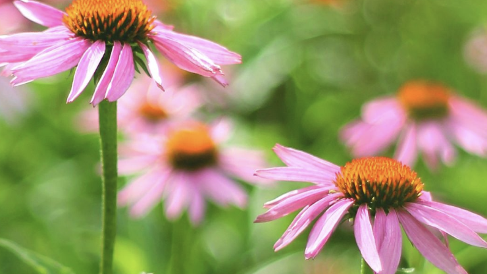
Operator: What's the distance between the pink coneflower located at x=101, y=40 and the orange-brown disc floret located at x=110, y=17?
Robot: approximately 0.9 cm
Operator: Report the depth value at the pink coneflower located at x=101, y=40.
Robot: approximately 45.5 cm
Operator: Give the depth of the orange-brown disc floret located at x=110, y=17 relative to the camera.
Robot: approximately 45.5 cm
